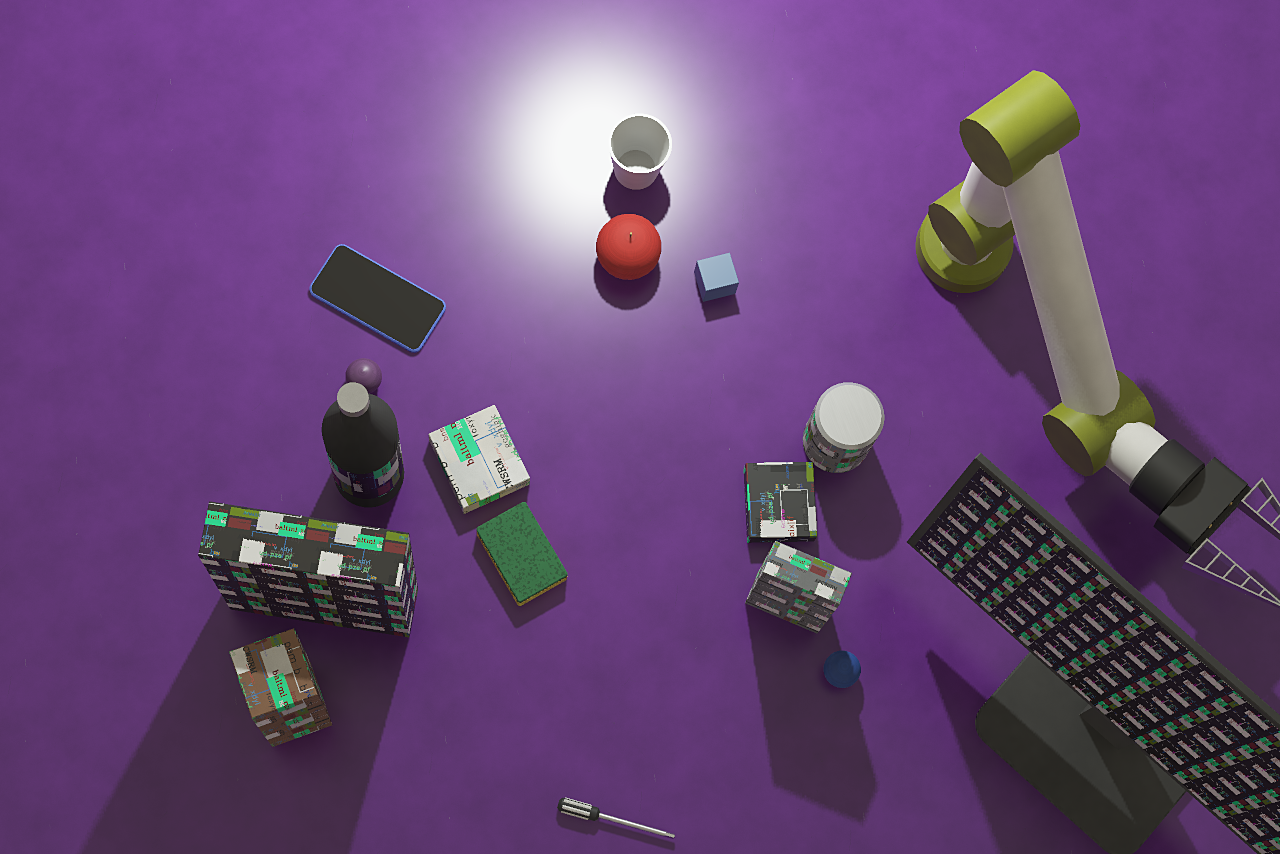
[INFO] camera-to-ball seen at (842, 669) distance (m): 2.42
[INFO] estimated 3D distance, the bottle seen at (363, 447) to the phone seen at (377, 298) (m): 0.30
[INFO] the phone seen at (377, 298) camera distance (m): 2.53
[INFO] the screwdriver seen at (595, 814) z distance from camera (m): 2.39
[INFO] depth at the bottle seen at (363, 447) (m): 2.27
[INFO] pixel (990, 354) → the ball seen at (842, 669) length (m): 0.41
